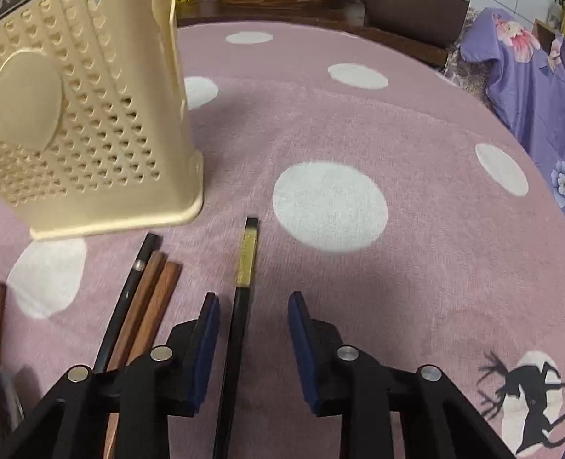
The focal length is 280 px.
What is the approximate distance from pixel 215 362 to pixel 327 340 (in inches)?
2.20

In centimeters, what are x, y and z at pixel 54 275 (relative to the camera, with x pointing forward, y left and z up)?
(12.8, 13.7, -2.9)

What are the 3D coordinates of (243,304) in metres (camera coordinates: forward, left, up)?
(0.126, 0.018, -0.034)

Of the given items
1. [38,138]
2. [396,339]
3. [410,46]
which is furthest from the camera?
[410,46]

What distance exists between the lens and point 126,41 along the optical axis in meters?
0.068

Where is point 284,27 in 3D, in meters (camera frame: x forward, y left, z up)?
(0.388, -0.012, 0.338)

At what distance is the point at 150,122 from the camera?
10.0 cm

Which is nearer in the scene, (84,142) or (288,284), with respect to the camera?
(84,142)

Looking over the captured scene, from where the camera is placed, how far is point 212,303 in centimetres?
11.0

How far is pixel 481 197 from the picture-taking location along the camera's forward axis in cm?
17.8

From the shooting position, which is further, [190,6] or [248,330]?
[190,6]

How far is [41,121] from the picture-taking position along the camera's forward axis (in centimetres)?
8.0

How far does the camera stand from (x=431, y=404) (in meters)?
0.054

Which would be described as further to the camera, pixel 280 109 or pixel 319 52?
pixel 319 52

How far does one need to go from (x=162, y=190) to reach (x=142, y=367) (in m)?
0.094

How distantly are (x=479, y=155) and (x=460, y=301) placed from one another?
0.155m

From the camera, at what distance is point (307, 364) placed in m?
0.078

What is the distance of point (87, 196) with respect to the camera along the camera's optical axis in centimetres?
12.5

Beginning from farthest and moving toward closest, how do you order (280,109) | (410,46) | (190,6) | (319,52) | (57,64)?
(190,6)
(410,46)
(319,52)
(280,109)
(57,64)

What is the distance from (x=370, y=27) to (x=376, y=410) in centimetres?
59.1

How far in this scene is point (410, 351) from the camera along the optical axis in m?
0.118

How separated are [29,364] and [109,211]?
0.105 meters

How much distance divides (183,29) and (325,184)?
45.3cm
